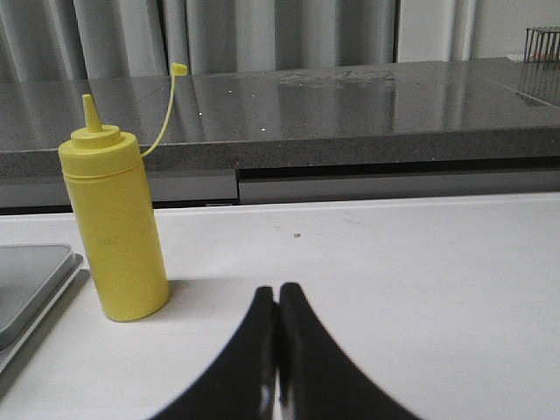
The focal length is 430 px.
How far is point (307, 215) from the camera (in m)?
0.570
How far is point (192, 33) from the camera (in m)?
1.097
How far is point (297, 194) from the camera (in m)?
0.614
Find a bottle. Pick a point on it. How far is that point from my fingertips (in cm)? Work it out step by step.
Where the fingertips would meet: pixel (288, 318), depth ≈ 11.7 cm
Bottle: pixel (103, 172), depth ≈ 33.5 cm
Forward = object depth − fingertip depth = 33.5 − 11.7 = 21.8 cm
Right of the fingertips ≈ -13.7 cm
Down from the fingertips ≈ -5.3 cm
Total distance = √(forward² + right² + down²) = √(21.8² + (-13.7)² + (-5.3)²) = 26.3 cm
